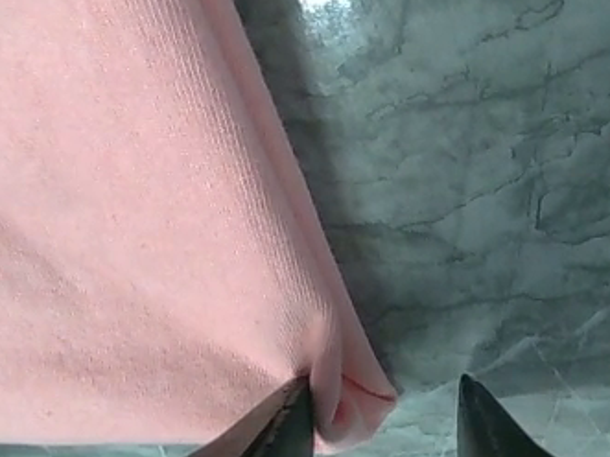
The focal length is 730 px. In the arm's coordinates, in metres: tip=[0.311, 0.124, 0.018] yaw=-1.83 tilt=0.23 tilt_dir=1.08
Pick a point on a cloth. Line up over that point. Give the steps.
Cloth: at (65, 236)
Where the gripper would land: (386, 384)
Offset right in the picture ≈ -0.055 m
Offset up in the picture ≈ 0.038 m
Picture right, in the arm's axes = (cos(yaw), sin(yaw)) = (cos(-1.83), sin(-1.83)) = (-0.256, -0.967)
Picture up, in the arm's axes = (-sin(yaw), cos(yaw)) = (0.967, -0.256)
Move = offset right × picture right + offset up × picture up = -0.055 × (-0.256, -0.967) + 0.038 × (0.967, -0.256) = (0.051, 0.043) m
Goal = tip + move = (0.311, 0.124) + (0.051, 0.043) = (0.362, 0.167) m
Distance to move = √(0.051² + 0.043²) = 0.067 m
Already lined up (within 0.02 m)? 0.067 ≥ 0.02, so no
